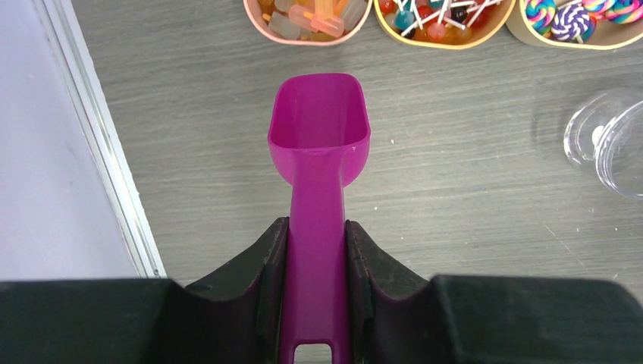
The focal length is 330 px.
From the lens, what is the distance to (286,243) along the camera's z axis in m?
0.117

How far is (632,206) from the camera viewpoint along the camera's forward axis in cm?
31.6

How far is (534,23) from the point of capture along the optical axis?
0.844 ft

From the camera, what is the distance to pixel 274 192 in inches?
14.03

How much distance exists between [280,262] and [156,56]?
0.304 metres

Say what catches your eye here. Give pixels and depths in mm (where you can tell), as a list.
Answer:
- orange candies (307,17): 275 mm
- magenta scoop (318,144)

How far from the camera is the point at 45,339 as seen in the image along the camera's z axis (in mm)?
30

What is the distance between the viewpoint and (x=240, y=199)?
1.196 feet

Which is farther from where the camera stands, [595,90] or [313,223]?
[595,90]

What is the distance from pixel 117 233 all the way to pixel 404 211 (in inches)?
15.11

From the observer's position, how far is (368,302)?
6.4 cm

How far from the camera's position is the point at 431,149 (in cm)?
32.0

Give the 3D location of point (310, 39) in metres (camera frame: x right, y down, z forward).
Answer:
(-0.009, -0.125, 0.281)

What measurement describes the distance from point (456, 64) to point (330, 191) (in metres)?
0.223

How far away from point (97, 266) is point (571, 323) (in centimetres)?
50.3

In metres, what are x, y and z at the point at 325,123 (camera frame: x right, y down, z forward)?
(0.003, -0.042, 0.227)

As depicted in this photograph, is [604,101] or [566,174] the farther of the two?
[566,174]

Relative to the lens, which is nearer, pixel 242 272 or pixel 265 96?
pixel 242 272
